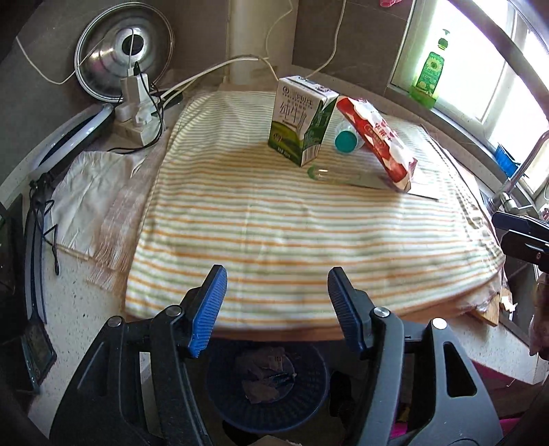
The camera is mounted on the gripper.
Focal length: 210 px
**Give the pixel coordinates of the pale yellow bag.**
This image doesn't seem to have a pale yellow bag in it.

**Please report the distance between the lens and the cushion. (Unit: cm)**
This photo doesn't show any cushion.

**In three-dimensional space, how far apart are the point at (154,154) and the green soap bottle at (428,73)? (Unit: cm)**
66.5 centimeters

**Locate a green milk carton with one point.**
(302,119)

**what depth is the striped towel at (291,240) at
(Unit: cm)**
19.8 centimeters

